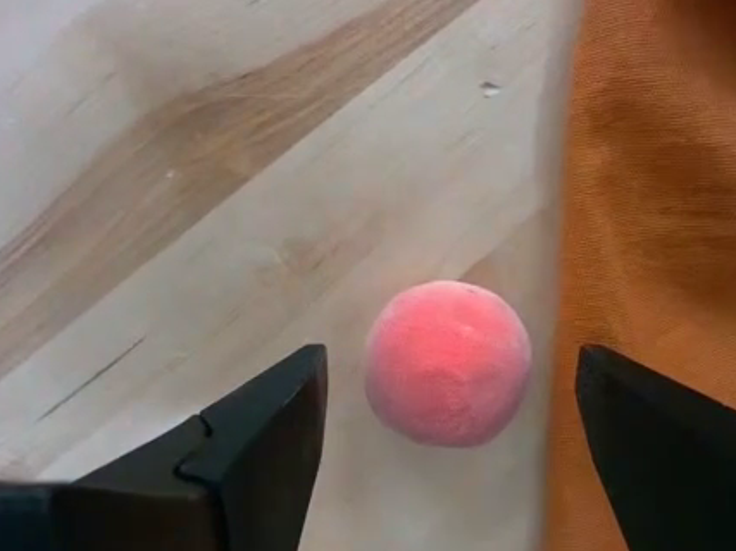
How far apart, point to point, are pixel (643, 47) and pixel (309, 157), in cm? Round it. 7
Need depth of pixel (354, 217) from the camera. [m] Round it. 0.12
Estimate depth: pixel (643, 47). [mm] 103
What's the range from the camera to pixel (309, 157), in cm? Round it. 12
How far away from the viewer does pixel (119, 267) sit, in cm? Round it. 12
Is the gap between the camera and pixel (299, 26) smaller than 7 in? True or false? True
